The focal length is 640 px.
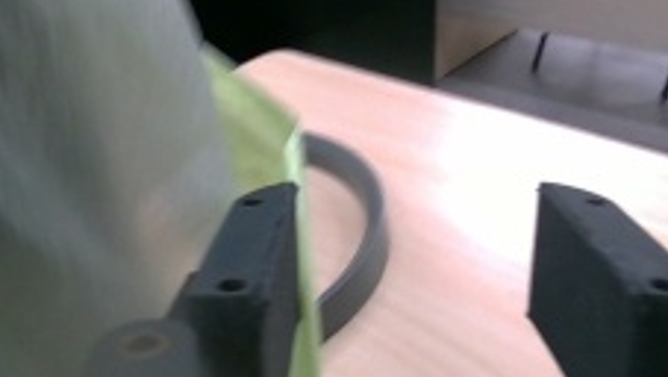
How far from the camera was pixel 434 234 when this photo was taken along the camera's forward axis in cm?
40.8

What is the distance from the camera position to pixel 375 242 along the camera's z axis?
1.244 ft

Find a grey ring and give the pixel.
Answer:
(363, 231)

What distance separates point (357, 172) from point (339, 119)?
0.119 m

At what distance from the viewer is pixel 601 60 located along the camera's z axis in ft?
6.469

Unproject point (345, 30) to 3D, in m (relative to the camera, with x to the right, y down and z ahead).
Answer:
(0.034, -0.414, 1.683)

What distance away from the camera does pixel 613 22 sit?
4.928 feet

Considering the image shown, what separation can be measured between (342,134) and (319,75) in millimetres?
132

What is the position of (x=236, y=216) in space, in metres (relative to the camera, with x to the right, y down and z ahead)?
(-0.014, 0.004, 0.094)

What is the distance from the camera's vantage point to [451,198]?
1.436 feet

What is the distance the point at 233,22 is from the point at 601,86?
1.081 meters

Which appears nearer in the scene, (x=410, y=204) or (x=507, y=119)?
(x=410, y=204)

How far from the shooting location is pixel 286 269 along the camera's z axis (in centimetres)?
8.8

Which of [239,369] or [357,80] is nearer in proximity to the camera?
[239,369]

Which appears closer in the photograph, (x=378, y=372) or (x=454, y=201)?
(x=378, y=372)

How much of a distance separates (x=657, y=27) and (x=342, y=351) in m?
1.396

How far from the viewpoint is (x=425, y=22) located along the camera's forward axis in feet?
4.971

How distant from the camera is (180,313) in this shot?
0.238 feet
